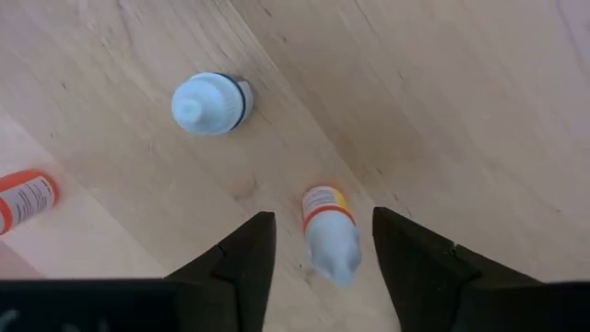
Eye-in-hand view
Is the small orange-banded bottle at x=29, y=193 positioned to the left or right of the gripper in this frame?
Left, that's it.
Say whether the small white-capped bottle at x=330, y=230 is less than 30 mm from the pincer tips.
Yes.
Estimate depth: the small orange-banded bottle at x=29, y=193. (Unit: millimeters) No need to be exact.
I'd say 115 mm.
